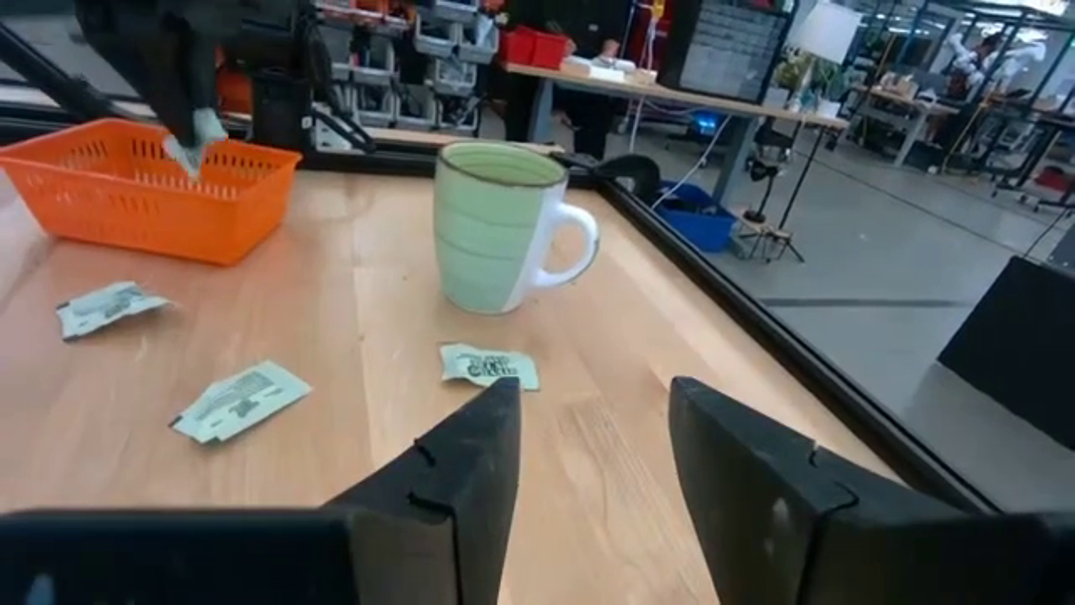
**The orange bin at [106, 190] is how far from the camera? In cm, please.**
34.5 cm

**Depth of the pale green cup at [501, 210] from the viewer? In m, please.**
0.336 m

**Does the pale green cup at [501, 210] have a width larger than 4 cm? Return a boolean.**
true

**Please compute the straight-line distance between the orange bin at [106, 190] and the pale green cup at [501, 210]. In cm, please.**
25.4 cm

